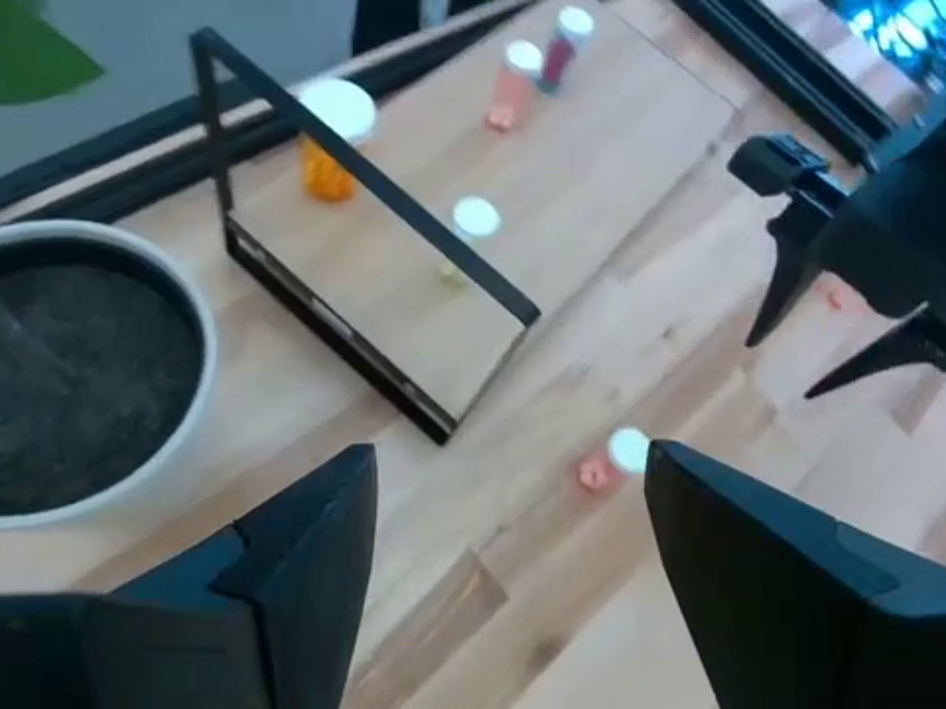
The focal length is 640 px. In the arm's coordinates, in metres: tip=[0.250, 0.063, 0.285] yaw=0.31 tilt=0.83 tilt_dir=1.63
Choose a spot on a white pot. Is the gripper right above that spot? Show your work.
White pot: pixel (4, 385)
Going straight down, the gripper lands at: (340, 610)
Gap right in the image ≈ -0.157 m
Gap up in the image ≈ 0.076 m
Image right, in the arm's axes = (cos(yaw), sin(yaw)) = (cos(0.31), sin(0.31)) = (0.952, 0.305)
Image up, in the arm's axes = (-sin(yaw), cos(yaw)) = (-0.305, 0.952)
Move = gap right × image right + gap up × image up = -0.157 × (0.952, 0.305) + 0.076 × (-0.305, 0.952) = (-0.173, 0.024) m
Target = tip + move = (0.250, 0.063) + (-0.173, 0.024) = (0.077, 0.087) m
Length of the move = √((-0.173)² + 0.024²) = 0.175 m
Lined up (within 0.02 m)? 0.175 ≥ 0.02, so no
